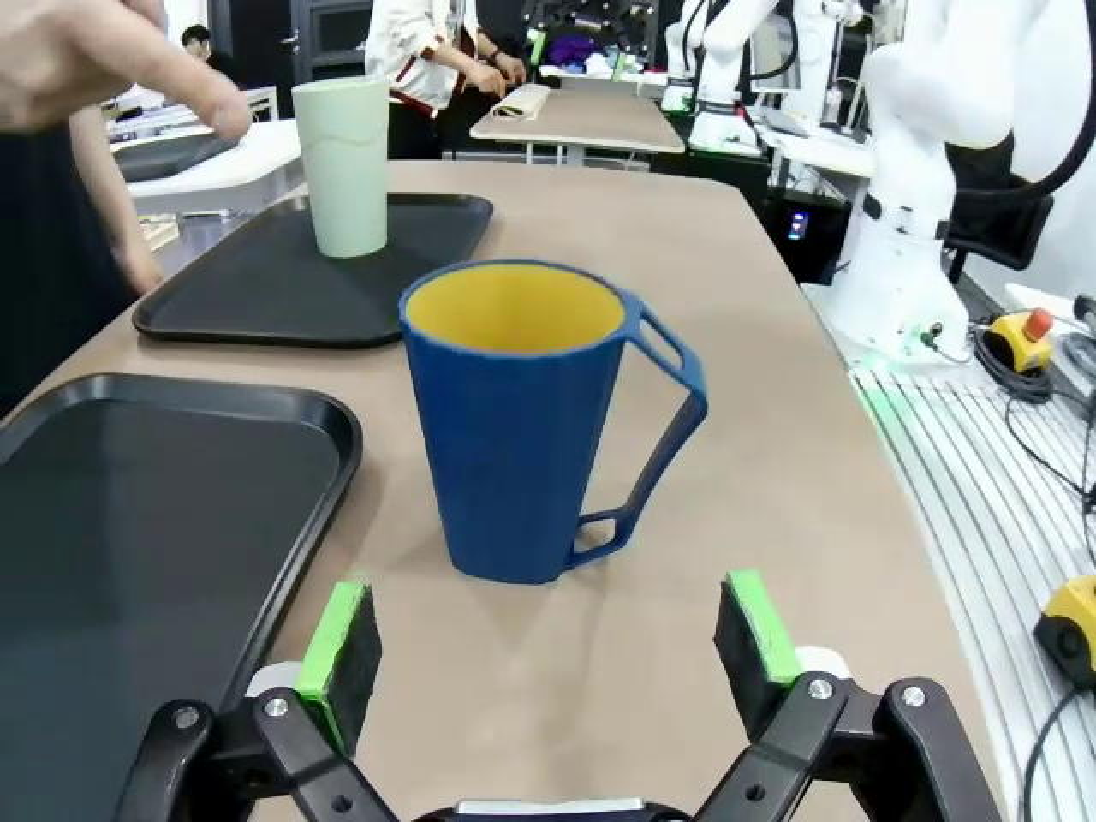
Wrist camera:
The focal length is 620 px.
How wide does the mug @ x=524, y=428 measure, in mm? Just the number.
101

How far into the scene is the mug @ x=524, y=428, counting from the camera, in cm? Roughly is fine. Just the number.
19

